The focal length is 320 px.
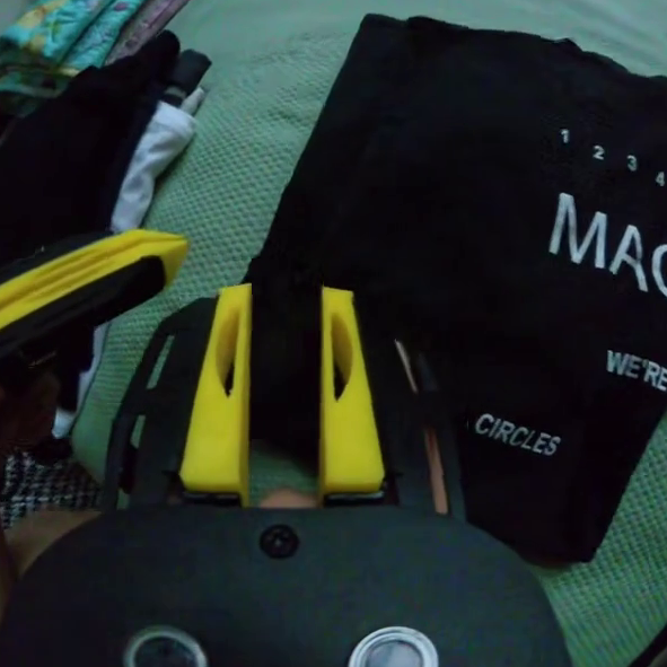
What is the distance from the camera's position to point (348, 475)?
6.6 cm

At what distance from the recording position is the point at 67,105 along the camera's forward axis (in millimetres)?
172

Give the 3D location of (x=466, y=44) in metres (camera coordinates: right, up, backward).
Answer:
(0.107, 0.205, -0.162)

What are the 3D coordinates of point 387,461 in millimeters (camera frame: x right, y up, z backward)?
(13, -29, -69)

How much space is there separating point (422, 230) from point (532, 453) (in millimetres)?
135

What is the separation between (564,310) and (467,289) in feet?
0.182

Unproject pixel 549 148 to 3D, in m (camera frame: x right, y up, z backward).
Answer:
(0.135, 0.106, -0.148)

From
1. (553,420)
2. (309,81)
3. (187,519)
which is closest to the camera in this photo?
(187,519)

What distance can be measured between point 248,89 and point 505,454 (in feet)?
1.109

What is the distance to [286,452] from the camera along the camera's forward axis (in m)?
0.186

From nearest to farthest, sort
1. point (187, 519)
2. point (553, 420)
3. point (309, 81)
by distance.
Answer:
point (187, 519), point (553, 420), point (309, 81)

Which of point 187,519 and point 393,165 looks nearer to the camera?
point 187,519

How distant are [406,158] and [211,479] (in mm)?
182

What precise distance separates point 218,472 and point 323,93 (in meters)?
0.263

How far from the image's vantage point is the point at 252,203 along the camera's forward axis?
20.5 centimetres

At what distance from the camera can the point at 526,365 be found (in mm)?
151

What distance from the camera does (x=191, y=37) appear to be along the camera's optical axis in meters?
0.296

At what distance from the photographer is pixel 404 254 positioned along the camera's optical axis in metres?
0.167

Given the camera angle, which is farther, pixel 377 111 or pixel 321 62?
pixel 321 62

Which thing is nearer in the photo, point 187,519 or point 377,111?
point 187,519

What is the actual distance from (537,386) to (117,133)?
1.143 ft

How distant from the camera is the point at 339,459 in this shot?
0.224 feet

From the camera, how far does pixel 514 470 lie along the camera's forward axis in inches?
6.01
